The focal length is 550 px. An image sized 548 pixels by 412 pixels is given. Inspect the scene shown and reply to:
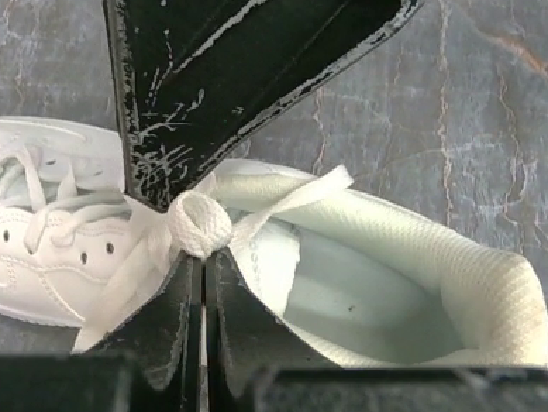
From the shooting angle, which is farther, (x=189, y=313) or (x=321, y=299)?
(x=321, y=299)

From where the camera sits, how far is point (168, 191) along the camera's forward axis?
14.0 centimetres

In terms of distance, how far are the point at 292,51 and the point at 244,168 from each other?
66 millimetres

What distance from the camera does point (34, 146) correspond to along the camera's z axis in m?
0.22

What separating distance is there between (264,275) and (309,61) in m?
0.10

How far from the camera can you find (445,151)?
0.31 metres

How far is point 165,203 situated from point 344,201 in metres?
0.08

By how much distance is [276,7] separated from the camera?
11.1cm

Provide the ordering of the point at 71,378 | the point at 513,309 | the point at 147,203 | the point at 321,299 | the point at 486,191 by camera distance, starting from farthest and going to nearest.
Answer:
1. the point at 486,191
2. the point at 321,299
3. the point at 513,309
4. the point at 147,203
5. the point at 71,378

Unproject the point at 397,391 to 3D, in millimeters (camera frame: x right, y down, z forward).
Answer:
(7, 11, 34)

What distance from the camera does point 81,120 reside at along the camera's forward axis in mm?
298

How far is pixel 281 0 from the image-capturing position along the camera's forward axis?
110 millimetres

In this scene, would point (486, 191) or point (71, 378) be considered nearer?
point (71, 378)

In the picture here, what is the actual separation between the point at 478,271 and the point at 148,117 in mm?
110

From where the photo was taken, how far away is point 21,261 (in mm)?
201

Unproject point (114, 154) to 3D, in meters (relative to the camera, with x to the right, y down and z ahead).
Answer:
(-0.068, -0.022, 0.228)

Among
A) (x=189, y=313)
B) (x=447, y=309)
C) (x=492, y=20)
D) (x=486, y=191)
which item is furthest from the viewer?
(x=492, y=20)

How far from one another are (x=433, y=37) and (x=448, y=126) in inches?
2.28

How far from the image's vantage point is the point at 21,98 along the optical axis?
0.984 ft

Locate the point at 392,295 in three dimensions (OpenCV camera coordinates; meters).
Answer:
(0.048, 0.037, 0.236)

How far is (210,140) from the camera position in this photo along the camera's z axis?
134mm

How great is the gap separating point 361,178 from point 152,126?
0.613 feet

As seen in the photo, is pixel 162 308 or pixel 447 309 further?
pixel 447 309
